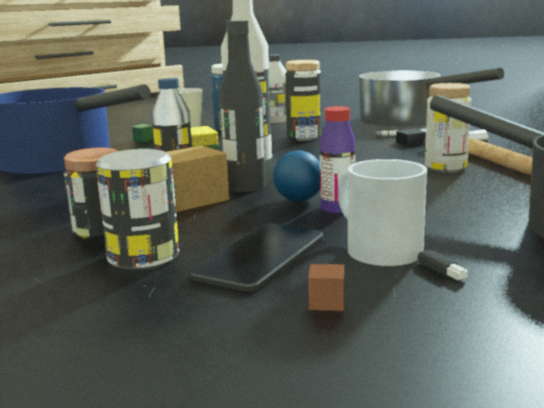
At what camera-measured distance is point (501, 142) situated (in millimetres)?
1138

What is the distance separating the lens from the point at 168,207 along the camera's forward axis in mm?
639

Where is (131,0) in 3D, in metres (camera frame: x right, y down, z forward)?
(-0.406, -0.588, 1.834)

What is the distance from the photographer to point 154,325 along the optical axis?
1.736 feet

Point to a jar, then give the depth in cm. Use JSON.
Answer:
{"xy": [447, 132], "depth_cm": 93.1}

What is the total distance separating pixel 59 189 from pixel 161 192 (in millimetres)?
373

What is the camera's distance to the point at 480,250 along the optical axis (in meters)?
0.66

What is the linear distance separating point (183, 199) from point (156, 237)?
188 mm

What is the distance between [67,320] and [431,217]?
0.44 metres

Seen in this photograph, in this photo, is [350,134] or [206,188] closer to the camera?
[350,134]

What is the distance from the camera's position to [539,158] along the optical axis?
680mm

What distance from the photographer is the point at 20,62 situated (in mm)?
1698

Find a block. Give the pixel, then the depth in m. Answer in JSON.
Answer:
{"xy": [410, 137], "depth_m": 1.133}

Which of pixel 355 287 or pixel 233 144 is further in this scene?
pixel 233 144

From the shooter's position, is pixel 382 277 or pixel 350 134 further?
pixel 350 134

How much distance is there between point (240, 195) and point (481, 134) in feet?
1.56

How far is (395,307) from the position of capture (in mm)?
545

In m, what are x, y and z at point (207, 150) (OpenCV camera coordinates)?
(-0.086, -0.072, 0.855)

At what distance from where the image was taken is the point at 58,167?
3.421 feet
